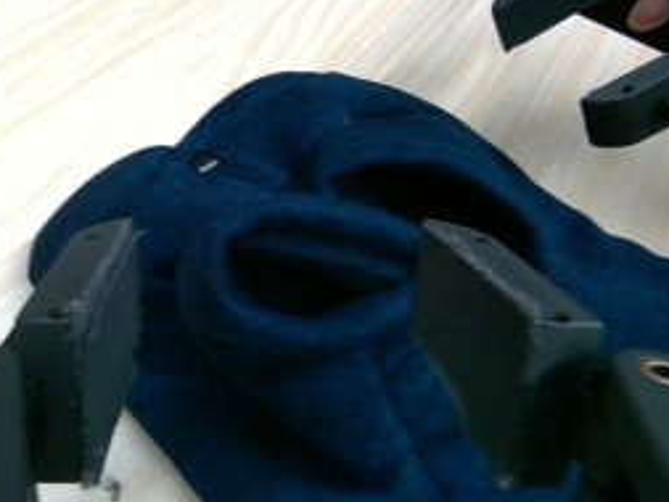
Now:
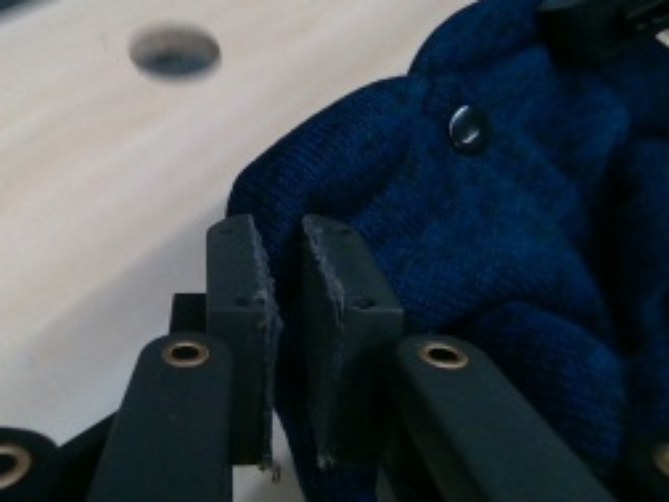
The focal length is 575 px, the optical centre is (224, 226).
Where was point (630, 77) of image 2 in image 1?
moved
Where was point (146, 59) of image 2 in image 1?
out of view
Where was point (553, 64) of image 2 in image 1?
moved
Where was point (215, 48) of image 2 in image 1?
out of view
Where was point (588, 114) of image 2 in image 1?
moved
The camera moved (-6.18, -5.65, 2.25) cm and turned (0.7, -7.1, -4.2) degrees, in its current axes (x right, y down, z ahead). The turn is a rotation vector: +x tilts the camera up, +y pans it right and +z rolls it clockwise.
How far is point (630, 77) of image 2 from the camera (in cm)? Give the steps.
In image 1: it moved, so can't triangulate
Estimated depth ≈ 16.6 cm
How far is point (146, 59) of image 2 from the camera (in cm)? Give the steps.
In image 1: out of view, so can't triangulate
Estimated depth ≈ 31.1 cm
